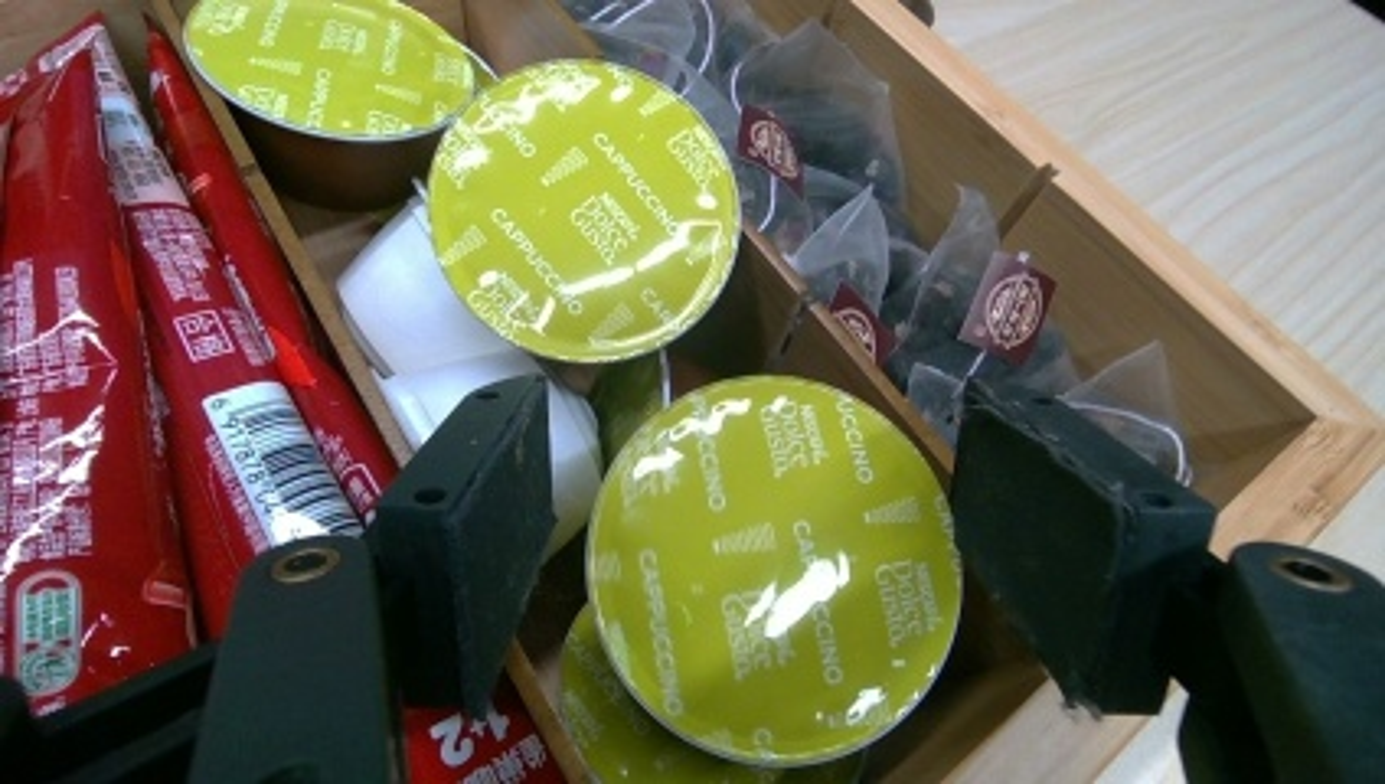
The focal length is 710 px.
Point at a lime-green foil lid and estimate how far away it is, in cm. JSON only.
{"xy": [775, 570], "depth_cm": 8.8}
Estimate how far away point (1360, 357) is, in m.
0.24
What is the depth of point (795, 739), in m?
0.08
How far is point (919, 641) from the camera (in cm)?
8.6
